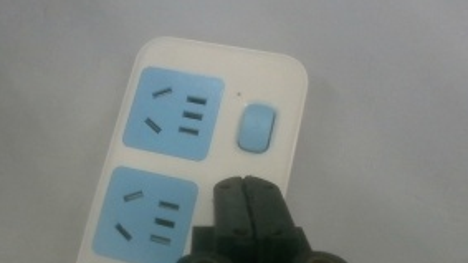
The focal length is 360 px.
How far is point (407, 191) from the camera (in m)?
0.159
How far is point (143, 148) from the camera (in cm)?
13.8
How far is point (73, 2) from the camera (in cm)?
18.3
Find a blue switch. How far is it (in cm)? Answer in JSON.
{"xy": [258, 113], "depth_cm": 13.1}
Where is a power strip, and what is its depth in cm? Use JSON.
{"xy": [210, 119], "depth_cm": 13.5}
